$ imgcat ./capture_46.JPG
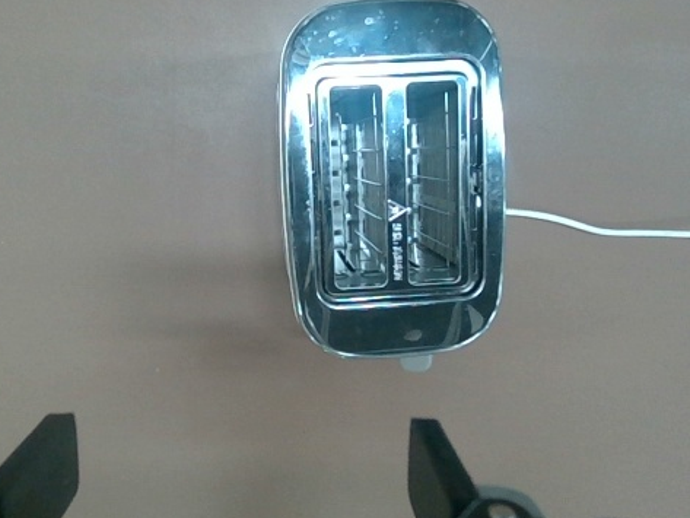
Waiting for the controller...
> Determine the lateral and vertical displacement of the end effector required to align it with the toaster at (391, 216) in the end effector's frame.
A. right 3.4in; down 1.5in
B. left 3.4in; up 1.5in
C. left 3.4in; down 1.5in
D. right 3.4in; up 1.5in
D.
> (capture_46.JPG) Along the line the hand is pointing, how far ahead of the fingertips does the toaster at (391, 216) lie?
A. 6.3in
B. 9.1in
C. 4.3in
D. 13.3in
B.
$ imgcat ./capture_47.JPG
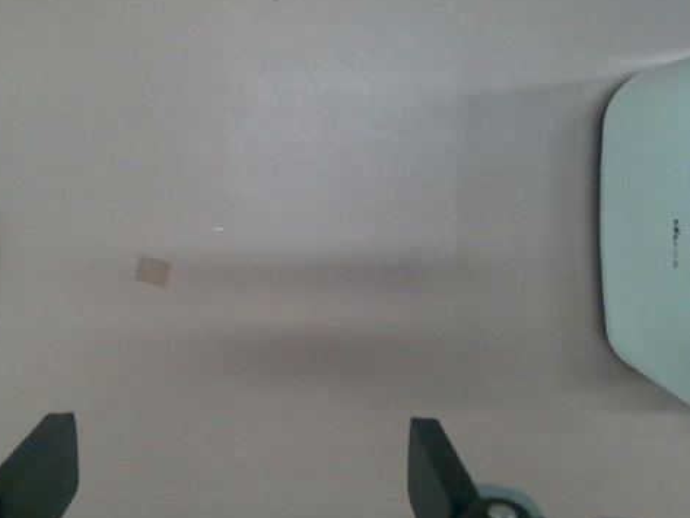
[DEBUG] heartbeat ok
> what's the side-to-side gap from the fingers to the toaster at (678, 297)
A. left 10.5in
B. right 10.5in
B.
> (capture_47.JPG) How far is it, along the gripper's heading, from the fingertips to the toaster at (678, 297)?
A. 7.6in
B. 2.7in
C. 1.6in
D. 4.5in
A.
